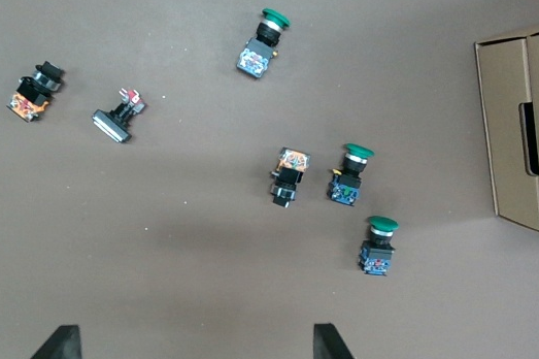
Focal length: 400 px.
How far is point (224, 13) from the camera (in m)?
0.501
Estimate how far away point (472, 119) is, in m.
0.534
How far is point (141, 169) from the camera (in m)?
0.546
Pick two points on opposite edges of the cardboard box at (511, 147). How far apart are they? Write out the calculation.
Actual size ~ 23.9 cm
Opposite edges: (511, 33), (511, 220)
Size in the image = 220 - 33 = 187 px
